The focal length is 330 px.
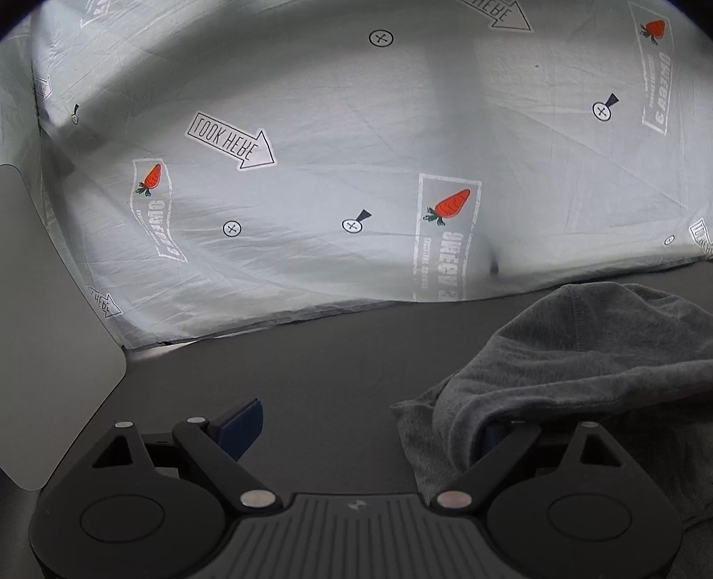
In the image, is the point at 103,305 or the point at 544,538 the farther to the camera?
the point at 103,305

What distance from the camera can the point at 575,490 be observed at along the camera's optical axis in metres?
0.055

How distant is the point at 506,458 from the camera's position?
0.074 m

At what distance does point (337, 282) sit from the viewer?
0.515m

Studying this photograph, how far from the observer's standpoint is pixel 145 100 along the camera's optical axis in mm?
355

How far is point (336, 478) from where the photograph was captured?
29.1cm

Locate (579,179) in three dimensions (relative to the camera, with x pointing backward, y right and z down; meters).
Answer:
(-0.350, 0.308, -0.200)

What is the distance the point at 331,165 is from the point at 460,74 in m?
0.209

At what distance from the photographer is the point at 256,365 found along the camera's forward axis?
0.488 metres

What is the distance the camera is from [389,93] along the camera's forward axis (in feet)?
1.108

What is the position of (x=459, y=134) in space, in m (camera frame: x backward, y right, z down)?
(-0.352, 0.129, -0.237)

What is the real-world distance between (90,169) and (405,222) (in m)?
0.583

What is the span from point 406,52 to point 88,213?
0.619 metres

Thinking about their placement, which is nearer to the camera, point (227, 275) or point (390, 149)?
point (390, 149)

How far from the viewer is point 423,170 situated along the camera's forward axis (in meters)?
0.388

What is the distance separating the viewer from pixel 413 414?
0.298 m

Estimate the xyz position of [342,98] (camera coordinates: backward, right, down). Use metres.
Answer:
(-0.348, -0.016, -0.284)

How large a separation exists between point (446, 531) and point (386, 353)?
383 mm

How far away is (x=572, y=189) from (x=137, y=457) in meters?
0.514

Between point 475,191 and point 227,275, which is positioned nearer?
point 475,191

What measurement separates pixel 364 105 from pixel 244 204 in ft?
0.733

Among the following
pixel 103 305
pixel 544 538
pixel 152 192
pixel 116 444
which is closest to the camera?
pixel 544 538

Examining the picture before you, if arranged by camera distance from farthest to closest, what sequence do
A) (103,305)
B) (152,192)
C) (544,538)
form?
(103,305)
(152,192)
(544,538)
